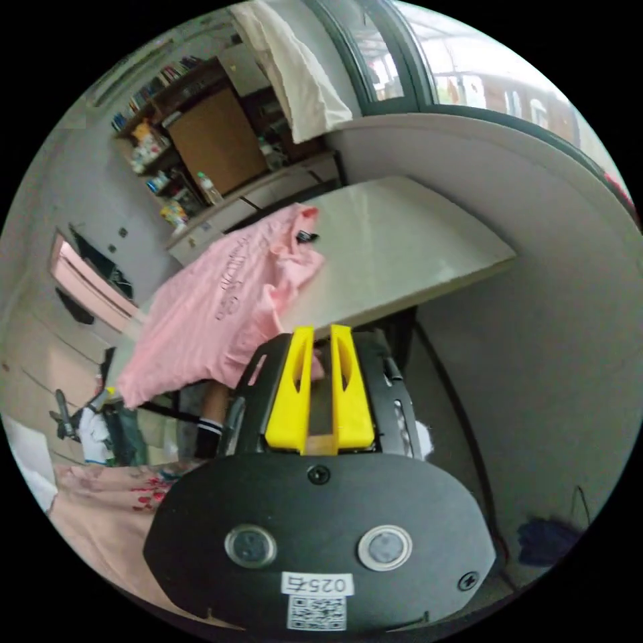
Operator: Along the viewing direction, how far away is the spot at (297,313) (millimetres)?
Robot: About 302 millimetres.
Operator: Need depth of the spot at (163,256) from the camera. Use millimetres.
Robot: About 1491 millimetres.
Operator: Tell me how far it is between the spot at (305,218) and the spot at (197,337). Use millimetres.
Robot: About 376 millimetres.
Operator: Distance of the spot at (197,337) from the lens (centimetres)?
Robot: About 34.8 centimetres.
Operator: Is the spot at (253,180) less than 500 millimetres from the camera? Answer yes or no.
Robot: No.
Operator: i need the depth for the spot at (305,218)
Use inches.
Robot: About 16.7 inches.
